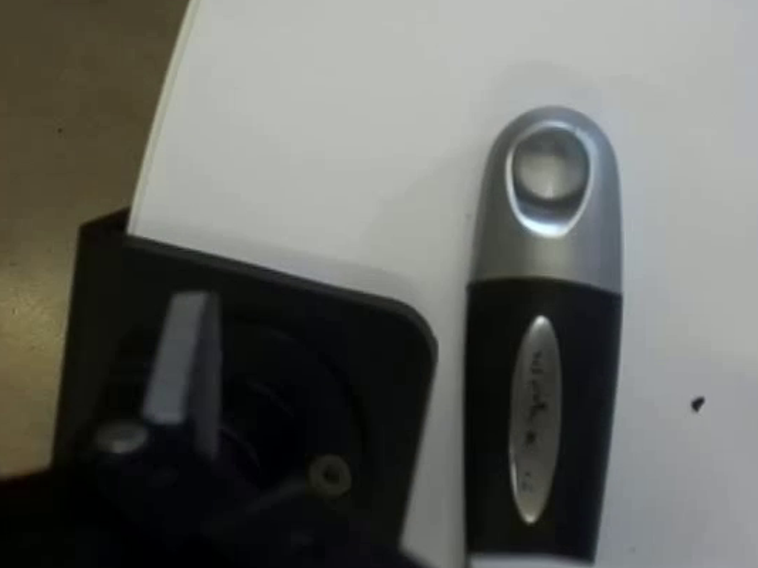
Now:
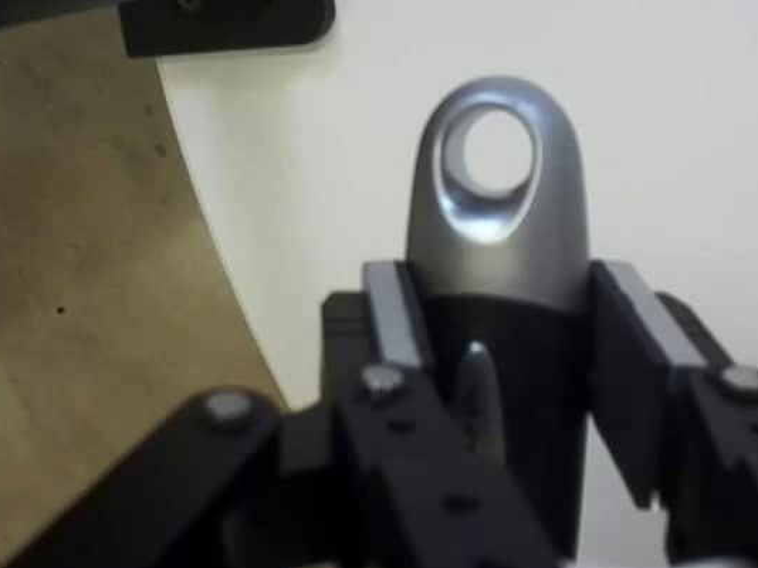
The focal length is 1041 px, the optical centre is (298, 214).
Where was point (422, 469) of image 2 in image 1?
on the gripper
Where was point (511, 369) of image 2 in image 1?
moved
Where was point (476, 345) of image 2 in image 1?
moved
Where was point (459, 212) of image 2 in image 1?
moved
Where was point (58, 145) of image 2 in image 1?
out of view
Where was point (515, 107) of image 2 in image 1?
moved
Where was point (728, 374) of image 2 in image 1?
on the gripper
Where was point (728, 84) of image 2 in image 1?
out of view
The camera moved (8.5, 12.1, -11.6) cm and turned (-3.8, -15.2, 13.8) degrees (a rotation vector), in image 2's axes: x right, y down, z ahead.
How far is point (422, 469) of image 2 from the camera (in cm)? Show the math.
Match in image 1: it moves with the camera, so can't triangulate
Estimated depth ~ 10.3 cm
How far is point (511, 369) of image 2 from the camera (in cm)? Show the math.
Match in image 1: it moved, so can't triangulate
Estimated depth ~ 15.6 cm
